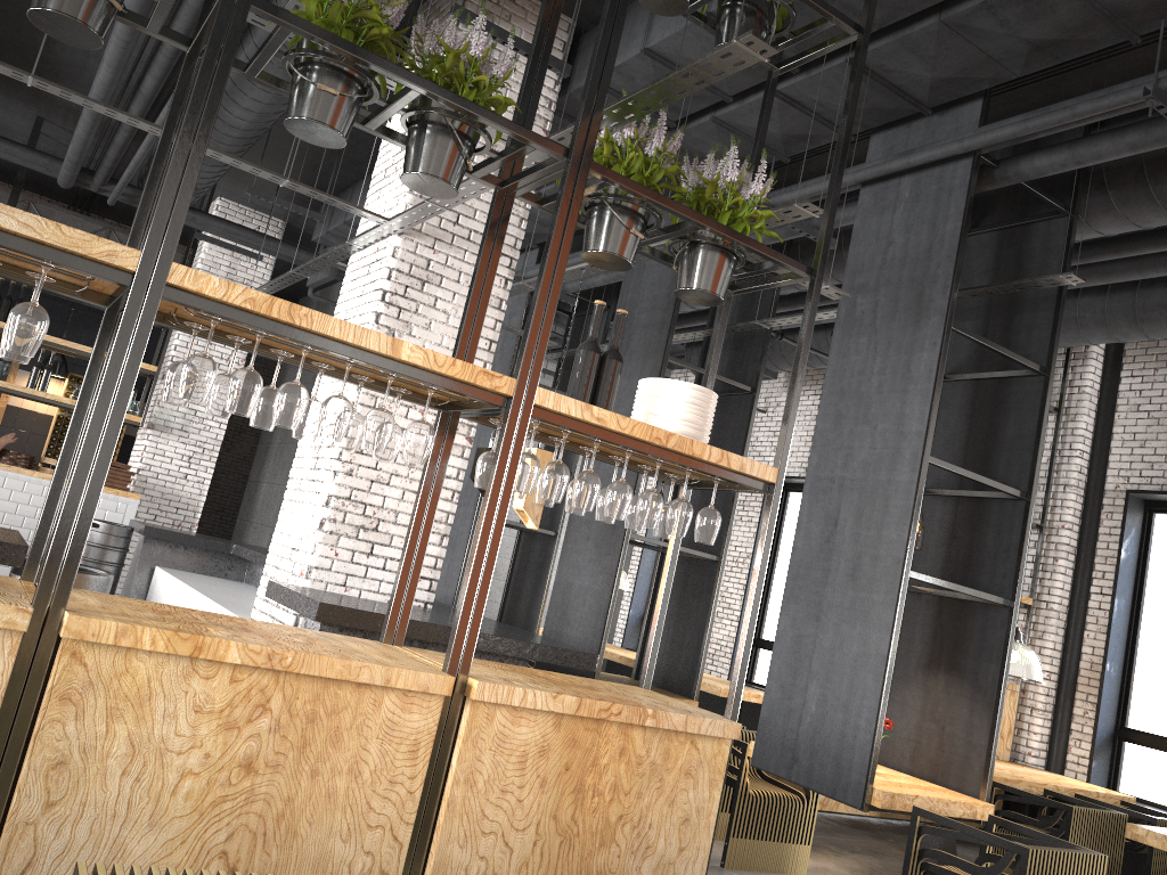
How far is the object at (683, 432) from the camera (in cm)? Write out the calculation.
Edges: (652, 424), (707, 442)
Physical span ≈ 23.9 cm
Span in pixels = √((707 - 652)² + (442 - 424)²) = 58 px
Focal length ≈ 1010 px
Distance from the camera = focal length · physical span / span in pixels = 1010 · 23.9 / 58 = 416.2 cm
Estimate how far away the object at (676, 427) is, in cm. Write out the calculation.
Edges: (631, 415), (708, 436)
Physical span ≈ 33.2 cm
Span in pixels = √((708 - 631)² + (436 - 415)²) = 80 px
Distance from the camera = focal length · physical span / span in pixels = 1010 · 33.2 / 80 = 419.1 cm
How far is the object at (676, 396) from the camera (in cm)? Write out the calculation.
Edges: (635, 392), (716, 395)
Physical span ≈ 33.4 cm
Span in pixels = √((716 - 635)² + (395 - 392)²) = 81 px
Distance from the camera = focal length · physical span / span in pixels = 1010 · 33.4 / 81 = 416.5 cm
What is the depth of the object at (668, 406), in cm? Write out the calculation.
Edges: (634, 406), (713, 406)
Physical span ≈ 32.7 cm
Span in pixels = 713 - 634 = 79 px
Distance from the camera = focal length · physical span / span in pixels = 1010 · 32.7 / 79 = 418.1 cm
